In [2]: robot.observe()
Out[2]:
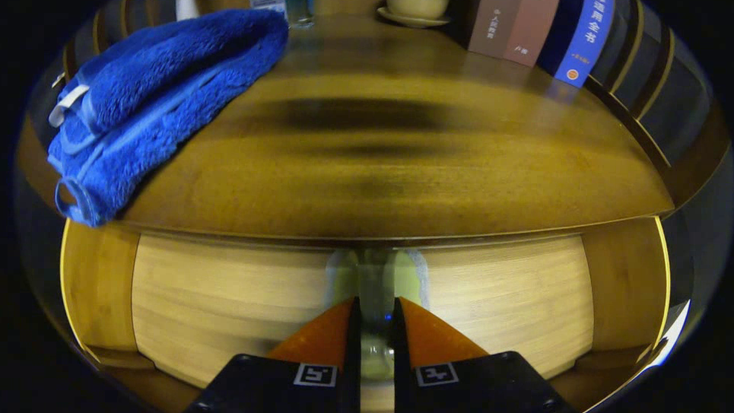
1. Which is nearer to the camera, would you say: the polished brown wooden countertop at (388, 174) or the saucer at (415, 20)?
The polished brown wooden countertop
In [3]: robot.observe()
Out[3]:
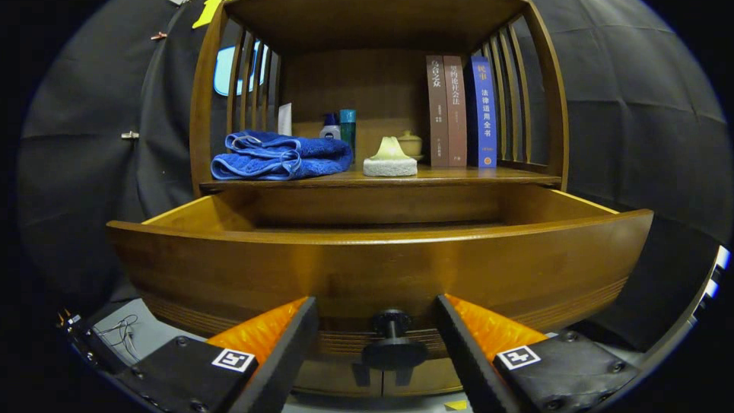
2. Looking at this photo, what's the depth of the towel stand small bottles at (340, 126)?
Around 52.5 centimetres
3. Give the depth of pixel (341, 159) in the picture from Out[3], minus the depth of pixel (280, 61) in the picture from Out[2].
26.1 centimetres
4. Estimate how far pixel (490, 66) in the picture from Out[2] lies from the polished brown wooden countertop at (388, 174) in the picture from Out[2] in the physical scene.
Around 15.6 centimetres
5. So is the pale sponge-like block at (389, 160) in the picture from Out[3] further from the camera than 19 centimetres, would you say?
Yep
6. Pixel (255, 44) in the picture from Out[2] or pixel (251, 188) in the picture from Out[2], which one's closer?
Pixel (251, 188) in the picture from Out[2]
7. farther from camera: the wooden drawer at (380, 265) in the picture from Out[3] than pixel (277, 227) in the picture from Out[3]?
Nope
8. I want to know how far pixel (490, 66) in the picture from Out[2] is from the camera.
Around 14.9 centimetres
